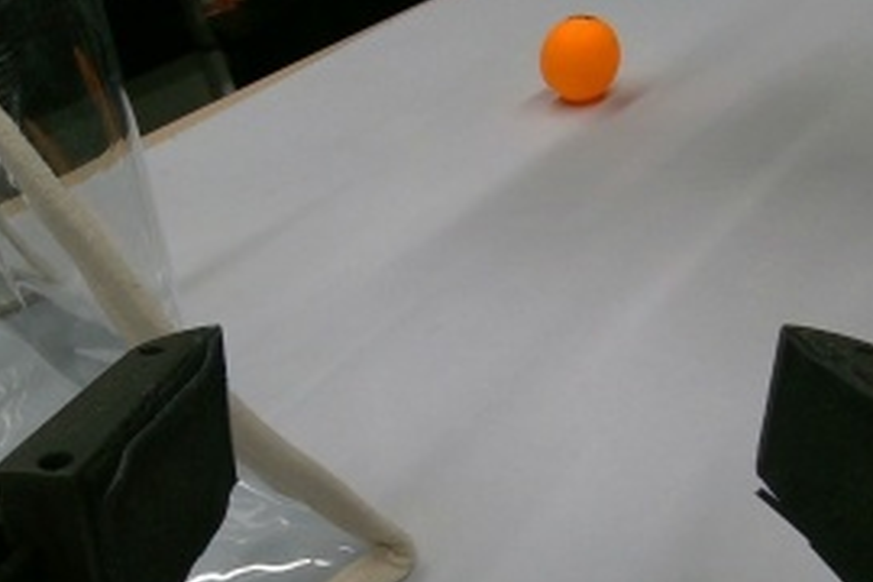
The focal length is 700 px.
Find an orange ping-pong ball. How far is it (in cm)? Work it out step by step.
Location: (580, 50)
Opposite edges: (541, 59), (619, 59)
Span in the image = 619 - 541 = 78 px
Actual span ≈ 3.8 cm
Depth = focal length · actual span / span in the image = 700 · 3.8 / 78 = 34.1 cm
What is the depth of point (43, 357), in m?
0.273
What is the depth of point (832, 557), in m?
0.086
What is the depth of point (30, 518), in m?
0.067
